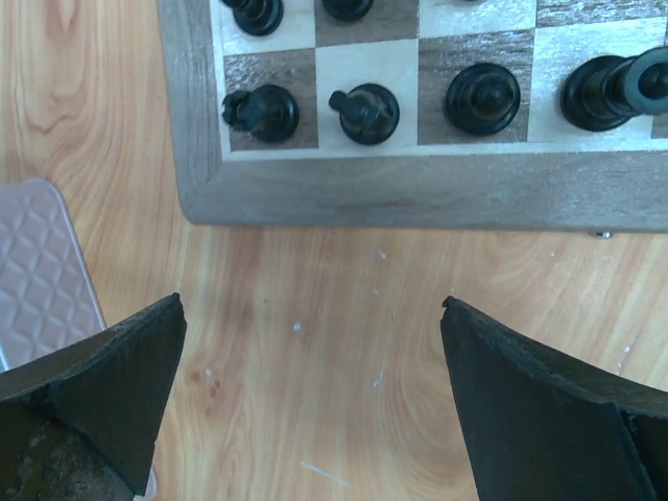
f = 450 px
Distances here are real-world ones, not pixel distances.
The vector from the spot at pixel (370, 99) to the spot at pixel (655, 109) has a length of 6.5 cm.
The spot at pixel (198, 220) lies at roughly 16.0 cm from the camera.
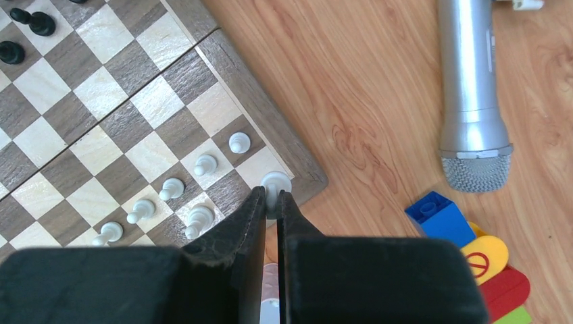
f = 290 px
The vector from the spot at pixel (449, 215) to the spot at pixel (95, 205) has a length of 28.1 cm.
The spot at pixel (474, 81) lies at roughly 20.9 cm from the camera.
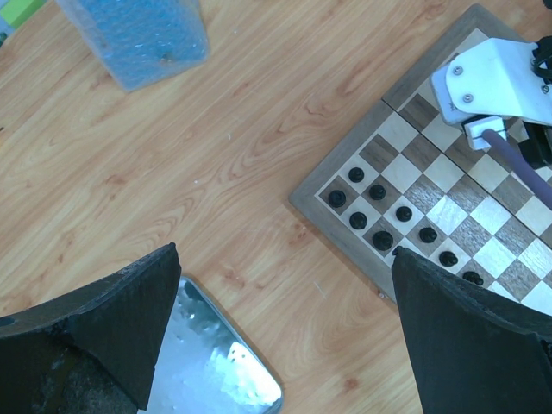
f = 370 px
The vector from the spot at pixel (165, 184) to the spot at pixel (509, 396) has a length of 41.3 cm.
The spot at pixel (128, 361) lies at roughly 10.3 cm from the camera.
